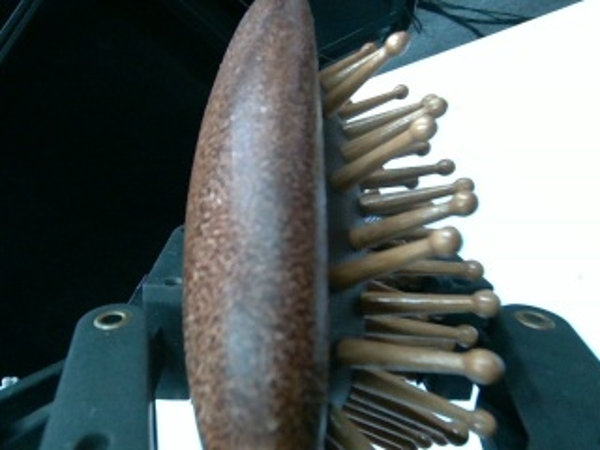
is the spot at pixel (486,23) further away than 100 cm from cam
Answer in JSON. Answer: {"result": true}
How far apart, point to point, are the spot at pixel (8,276) and the spot at pixel (57,242) (centimeters)? Roughly is fine. Answer in JSON. Answer: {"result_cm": 15}
How far away from the viewer does the spot at pixel (57,242) sit (centimeters)? Roughly is fine. Answer in JSON. Answer: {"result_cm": 113}
Would you say the spot at pixel (113,212) or the spot at pixel (29,107) is farther from the camera? Answer in JSON. Answer: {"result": "spot at pixel (113,212)"}
Is the spot at pixel (165,338) at less than 10 cm from the camera? Answer in JSON. Answer: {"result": true}
What's the distance between the spot at pixel (486,23) and the spot at pixel (165,338) (centimeters)? Roughly is fine. Answer in JSON. Answer: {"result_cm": 159}
